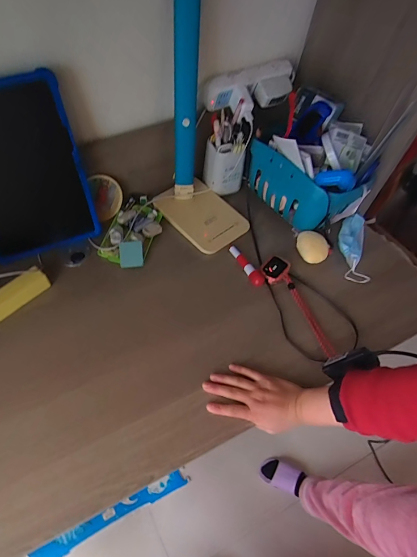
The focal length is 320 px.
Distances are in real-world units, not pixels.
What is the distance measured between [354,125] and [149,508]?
1207mm

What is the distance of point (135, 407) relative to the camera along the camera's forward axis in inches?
19.49

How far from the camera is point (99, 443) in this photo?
1.475 feet

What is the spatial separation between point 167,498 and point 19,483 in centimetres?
80.5

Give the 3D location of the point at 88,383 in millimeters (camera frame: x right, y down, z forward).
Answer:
(-201, 178, 507)

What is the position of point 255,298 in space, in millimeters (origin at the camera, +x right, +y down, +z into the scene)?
(86, 42, 628)

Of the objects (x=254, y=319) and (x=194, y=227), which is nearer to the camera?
(x=254, y=319)

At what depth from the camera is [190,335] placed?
58.3 cm

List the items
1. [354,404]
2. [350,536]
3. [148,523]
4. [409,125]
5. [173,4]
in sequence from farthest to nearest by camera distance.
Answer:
1. [148,523]
2. [350,536]
3. [409,125]
4. [173,4]
5. [354,404]

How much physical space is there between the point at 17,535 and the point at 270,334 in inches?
19.11

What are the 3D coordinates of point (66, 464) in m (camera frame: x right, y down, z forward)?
(-0.210, 0.275, 0.427)

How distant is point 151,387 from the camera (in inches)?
20.53

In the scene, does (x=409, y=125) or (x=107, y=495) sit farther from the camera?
(x=409, y=125)

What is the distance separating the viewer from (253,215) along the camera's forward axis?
2.517 feet

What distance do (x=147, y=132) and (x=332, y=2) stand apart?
41.6 cm

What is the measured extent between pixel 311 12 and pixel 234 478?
128.4cm

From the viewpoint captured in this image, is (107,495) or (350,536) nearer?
(107,495)

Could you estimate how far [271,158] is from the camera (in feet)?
2.184

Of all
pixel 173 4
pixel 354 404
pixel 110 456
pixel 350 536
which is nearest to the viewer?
pixel 354 404

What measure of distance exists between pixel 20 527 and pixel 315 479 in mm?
928

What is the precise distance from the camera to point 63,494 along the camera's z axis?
402 millimetres

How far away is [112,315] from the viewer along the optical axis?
0.578m

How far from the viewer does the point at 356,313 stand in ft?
2.060
